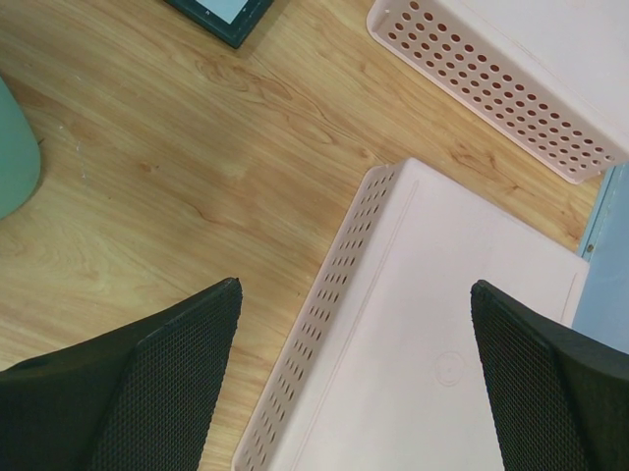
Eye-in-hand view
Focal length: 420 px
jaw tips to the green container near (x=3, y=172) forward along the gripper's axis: 113 millimeters
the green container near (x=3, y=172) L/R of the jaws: left
